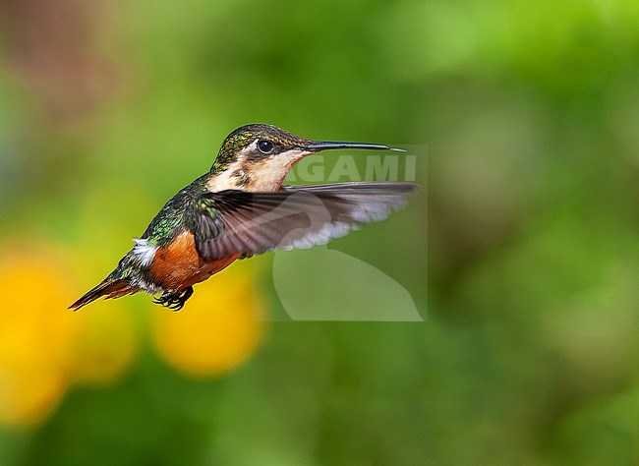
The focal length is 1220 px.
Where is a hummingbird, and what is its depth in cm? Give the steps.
Pixel: (246, 215)
Endpoints: (69, 307), (402, 150)
Size in pixels = sqrt((402 - 69)^2 + (307 - 150)^2) = 368 px
True size ≈ 7.3 cm
Distance from the camera = focal length * true size / size in pixels = 1220 * 7.3 / 368 = 24.2 cm
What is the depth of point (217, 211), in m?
0.238
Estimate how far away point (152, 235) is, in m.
0.267
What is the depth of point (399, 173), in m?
0.238
